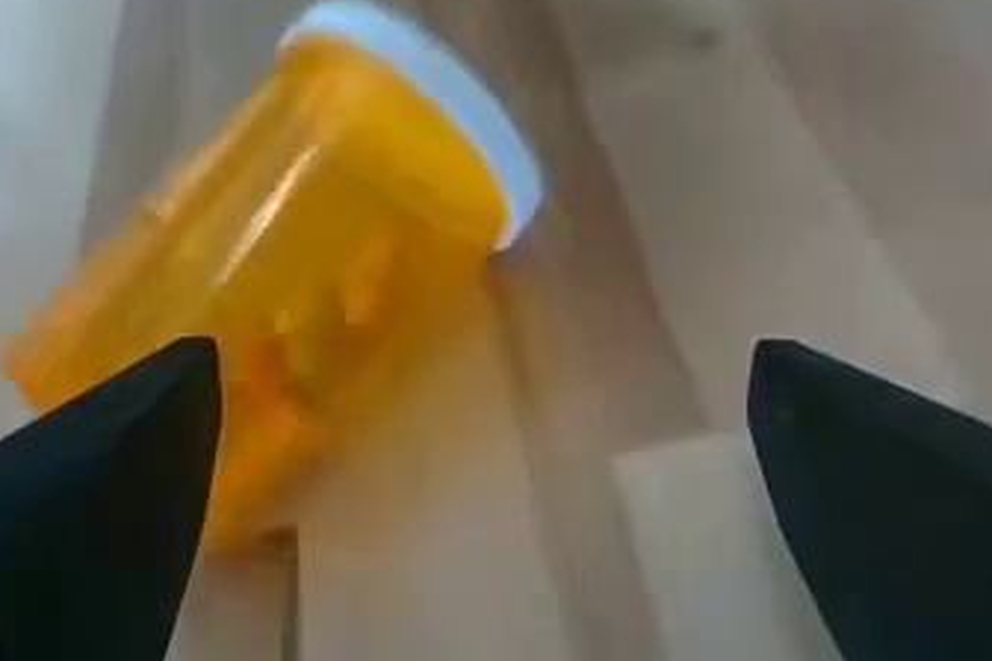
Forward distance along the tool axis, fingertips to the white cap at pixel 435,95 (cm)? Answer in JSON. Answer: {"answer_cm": 2.7}
